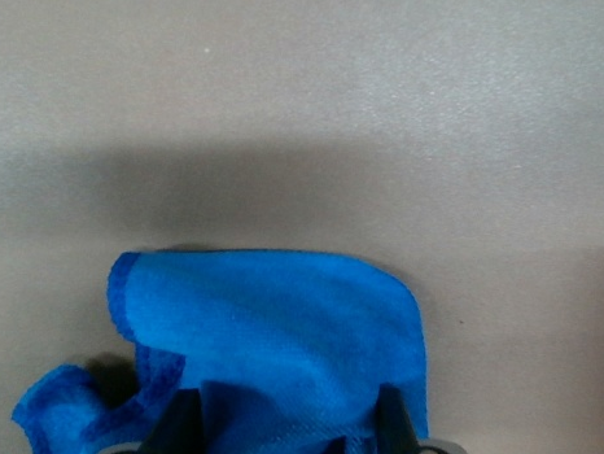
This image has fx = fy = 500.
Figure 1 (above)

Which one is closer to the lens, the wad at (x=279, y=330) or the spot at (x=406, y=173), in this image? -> The wad at (x=279, y=330).
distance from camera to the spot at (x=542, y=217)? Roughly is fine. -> About 16cm.
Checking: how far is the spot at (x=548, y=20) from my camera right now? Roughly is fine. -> About 15cm.
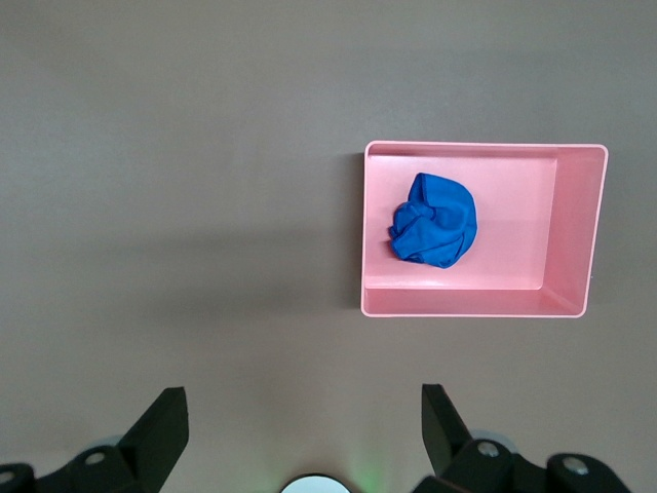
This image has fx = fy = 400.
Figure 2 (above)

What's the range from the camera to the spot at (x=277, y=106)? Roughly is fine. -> About 60cm.
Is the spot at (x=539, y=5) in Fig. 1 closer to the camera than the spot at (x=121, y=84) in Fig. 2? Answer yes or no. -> Yes.
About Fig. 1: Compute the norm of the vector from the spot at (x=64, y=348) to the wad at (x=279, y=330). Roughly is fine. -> About 9cm.
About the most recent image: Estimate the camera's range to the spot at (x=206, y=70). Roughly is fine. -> About 59cm.
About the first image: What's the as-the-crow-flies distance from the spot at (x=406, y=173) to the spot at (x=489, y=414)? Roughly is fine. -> About 9cm.
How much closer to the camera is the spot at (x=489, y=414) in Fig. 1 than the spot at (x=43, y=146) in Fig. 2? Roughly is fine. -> 44cm.
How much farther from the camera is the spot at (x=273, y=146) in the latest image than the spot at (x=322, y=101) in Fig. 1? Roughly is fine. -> 45cm.
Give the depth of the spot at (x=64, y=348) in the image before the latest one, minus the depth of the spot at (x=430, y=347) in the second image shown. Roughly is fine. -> -50cm.
